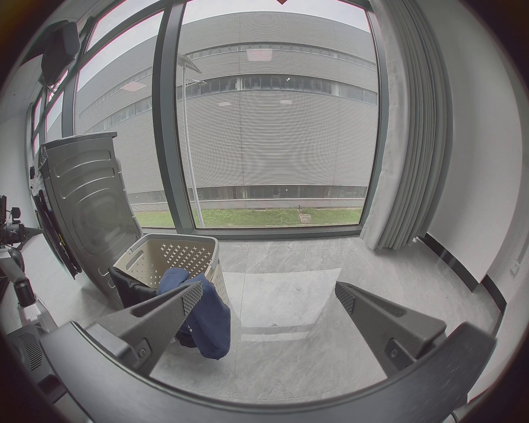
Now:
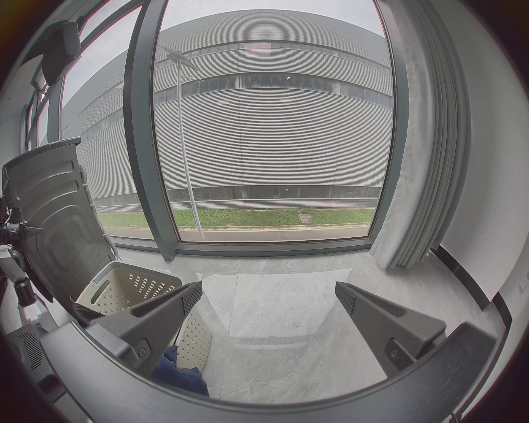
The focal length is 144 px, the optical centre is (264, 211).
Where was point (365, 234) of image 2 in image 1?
[357, 222]
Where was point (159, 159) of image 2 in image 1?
[180, 156]
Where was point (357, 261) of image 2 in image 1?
[349, 244]
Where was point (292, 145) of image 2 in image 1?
[292, 147]
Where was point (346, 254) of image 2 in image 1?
[340, 238]
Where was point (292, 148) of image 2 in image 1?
[292, 149]
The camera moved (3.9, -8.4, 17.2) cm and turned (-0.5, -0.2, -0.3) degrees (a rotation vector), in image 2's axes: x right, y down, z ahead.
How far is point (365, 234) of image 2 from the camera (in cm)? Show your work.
Same point in image 1: (357, 222)
Lens distortion: too large to triangulate
Depth ~ 96.3 cm
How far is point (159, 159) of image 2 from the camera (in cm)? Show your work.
Same point in image 1: (180, 156)
Lens distortion: too large to triangulate
Depth ~ 69.8 cm
